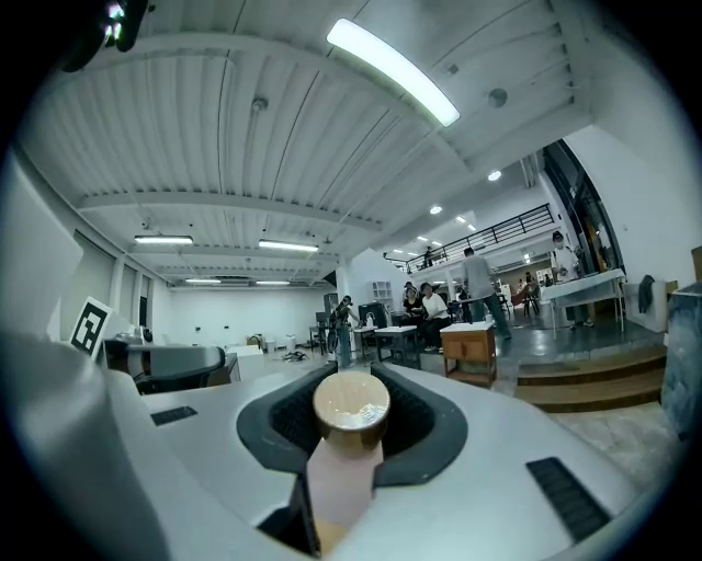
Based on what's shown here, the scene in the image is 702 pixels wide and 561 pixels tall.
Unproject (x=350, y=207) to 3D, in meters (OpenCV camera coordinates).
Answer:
(-0.075, -1.224, 2.702)

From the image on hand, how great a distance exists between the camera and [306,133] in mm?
1304

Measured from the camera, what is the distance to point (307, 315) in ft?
19.86

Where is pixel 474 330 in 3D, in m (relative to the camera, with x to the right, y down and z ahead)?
(1.335, 0.576, 1.572)

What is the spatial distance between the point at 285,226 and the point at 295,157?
156.0 centimetres

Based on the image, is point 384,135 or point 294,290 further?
point 294,290

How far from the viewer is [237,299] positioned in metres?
5.13

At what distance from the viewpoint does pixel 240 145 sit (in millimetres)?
1226

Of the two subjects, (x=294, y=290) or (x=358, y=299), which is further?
(x=294, y=290)

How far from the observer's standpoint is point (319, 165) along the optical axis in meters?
1.76

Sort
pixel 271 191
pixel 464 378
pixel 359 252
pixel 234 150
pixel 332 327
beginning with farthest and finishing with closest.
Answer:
pixel 359 252 > pixel 332 327 > pixel 271 191 > pixel 464 378 > pixel 234 150

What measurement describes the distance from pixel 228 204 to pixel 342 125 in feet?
5.81

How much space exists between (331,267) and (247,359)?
11.417 feet

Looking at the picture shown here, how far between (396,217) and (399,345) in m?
2.37

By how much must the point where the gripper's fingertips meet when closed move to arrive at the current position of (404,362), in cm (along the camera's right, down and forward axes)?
(85.7, 138.5, 251.1)

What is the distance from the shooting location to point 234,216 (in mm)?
2322

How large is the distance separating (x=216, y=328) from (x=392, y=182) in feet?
21.85

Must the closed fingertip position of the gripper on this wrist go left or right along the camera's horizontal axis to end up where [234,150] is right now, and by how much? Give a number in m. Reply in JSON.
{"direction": "left", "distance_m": 1.272}

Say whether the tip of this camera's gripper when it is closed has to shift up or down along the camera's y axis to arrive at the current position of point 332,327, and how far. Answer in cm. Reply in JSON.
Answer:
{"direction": "down", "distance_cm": 101.2}

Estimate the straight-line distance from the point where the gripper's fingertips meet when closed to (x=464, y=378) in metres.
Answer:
2.40

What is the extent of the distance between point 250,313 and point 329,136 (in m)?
5.85

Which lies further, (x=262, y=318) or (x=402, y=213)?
(x=262, y=318)

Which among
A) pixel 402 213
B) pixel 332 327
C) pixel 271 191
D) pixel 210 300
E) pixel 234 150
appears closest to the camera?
pixel 234 150

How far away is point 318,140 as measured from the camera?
1.42 metres

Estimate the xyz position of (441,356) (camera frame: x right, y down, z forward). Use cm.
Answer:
(134.4, 121.0, 226.3)

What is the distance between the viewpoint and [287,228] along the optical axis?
3.04m

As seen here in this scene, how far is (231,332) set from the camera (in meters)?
4.86
